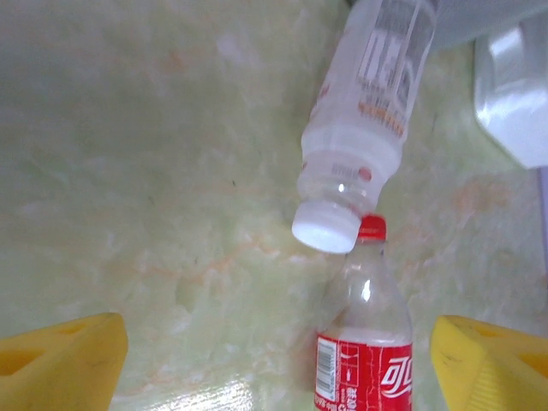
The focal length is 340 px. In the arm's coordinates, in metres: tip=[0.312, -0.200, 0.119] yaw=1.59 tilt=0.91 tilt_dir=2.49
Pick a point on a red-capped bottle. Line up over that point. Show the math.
Red-capped bottle: at (364, 342)
Spot straight below the gripper: (155, 285)
Gap right in the picture ≈ 0.110 m
Gap up in the picture ≈ -0.035 m
Picture right, in the arm's axes = (cos(yaw), sin(yaw)) = (cos(1.59), sin(1.59)) = (-0.019, 1.000)
Picture up, in the arm's axes = (-sin(yaw), cos(yaw)) = (-1.000, -0.019)
Move = gap right × picture right + gap up × picture up = 0.110 × (-0.019, 1.000) + (-0.035) × (-1.000, -0.019) = (0.033, 0.111) m
New position = tip + move = (0.312, -0.200) + (0.033, 0.111) = (0.345, -0.089) m
Length of the move = √(0.033² + 0.111²) = 0.116 m
Already lined up (within 0.02 m)? 0.116 ≥ 0.02, so no
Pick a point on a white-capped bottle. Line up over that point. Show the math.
White-capped bottle: at (368, 128)
Spot straight below the gripper: (155, 285)
Gap right in the picture ≈ 0.099 m
Gap up in the picture ≈ 0.091 m
Picture right, in the arm's axes = (cos(yaw), sin(yaw)) = (cos(1.59), sin(1.59)) = (-0.019, 1.000)
Picture up, in the arm's axes = (-sin(yaw), cos(yaw)) = (-1.000, -0.019)
Move = gap right × picture right + gap up × picture up = 0.099 × (-0.019, 1.000) + 0.091 × (-1.000, -0.019) = (-0.093, 0.097) m
New position = tip + move = (0.312, -0.200) + (-0.093, 0.097) = (0.219, -0.103) m
Length of the move = √((-0.093)² + 0.097²) = 0.134 m
Already lined up (within 0.02 m)? 0.134 ≥ 0.02, so no
